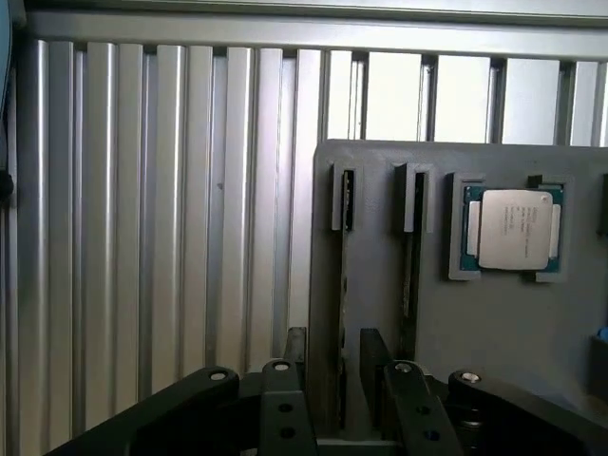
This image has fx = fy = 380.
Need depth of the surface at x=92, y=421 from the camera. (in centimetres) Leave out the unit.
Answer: 22.5
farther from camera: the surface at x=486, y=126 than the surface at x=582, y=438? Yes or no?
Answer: Yes.
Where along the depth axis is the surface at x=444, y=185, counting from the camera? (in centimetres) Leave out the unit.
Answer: 20.9
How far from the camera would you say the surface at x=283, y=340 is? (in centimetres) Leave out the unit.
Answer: 22.2
